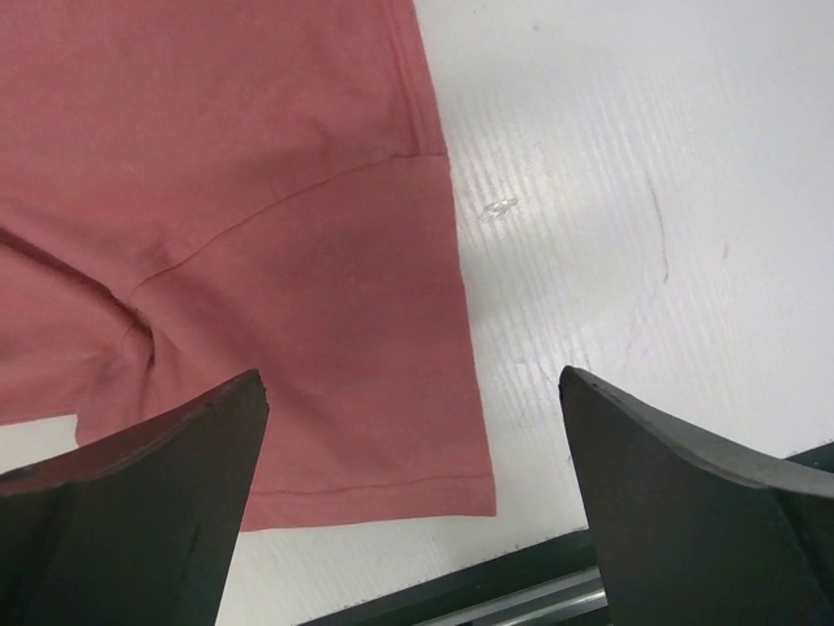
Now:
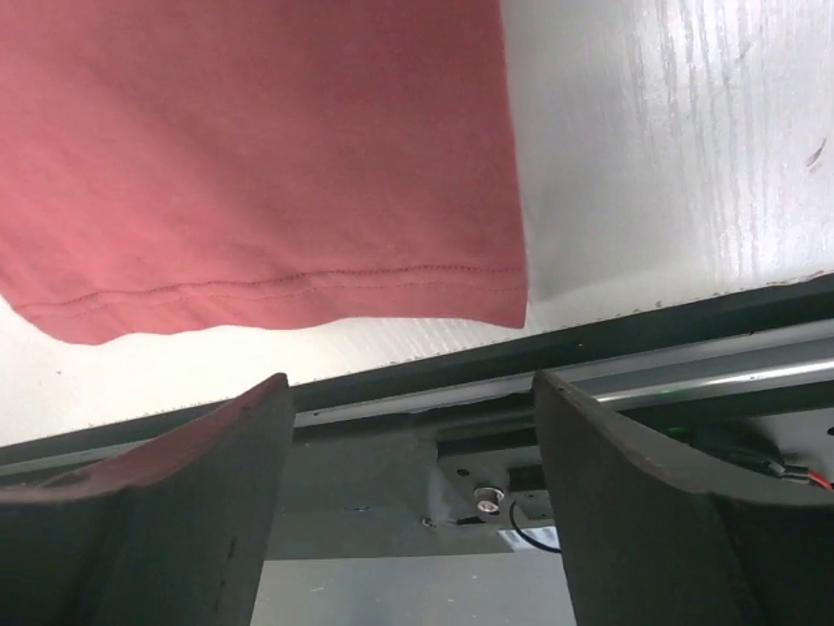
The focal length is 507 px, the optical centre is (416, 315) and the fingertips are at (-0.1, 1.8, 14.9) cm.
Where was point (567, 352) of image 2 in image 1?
[471, 594]
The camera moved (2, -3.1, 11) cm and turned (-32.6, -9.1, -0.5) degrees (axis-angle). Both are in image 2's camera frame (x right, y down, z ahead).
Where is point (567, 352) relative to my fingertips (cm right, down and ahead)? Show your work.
In image 1: (471, 594)
Lens distortion: small
With the camera's turn undone = (471, 594) rotated by (32.6, 9.1, 0.5) degrees = (543, 285)
Disparity in y = 285 - 352 = -67 px
Pixels from centre = 285 - 315 = -30 px
Depth = (focal length · move down - pixels from centre · move ahead) / disparity = (507 · (-3.1) - (-30) · 11) / (-67) = (-1571.7 - (-330)) / (-67) = -1241.7 / (-67) = 18.5 cm
Right of the camera = (x - centre x) · depth / focal length = (567 - 416) · 18.5 / 507 = 5.5 cm
Down from the camera = (y - centre y) · depth / focal length = (352 - 315) · 18.5 / 507 = 1.4 cm
From the fingertips = (right, down, depth) - fingertips = (5.5, 1.4, 18.5) - (-0.1, 1.8, 14.9) = (5.6, -0.4, 3.6) cm
Between the fingers? no
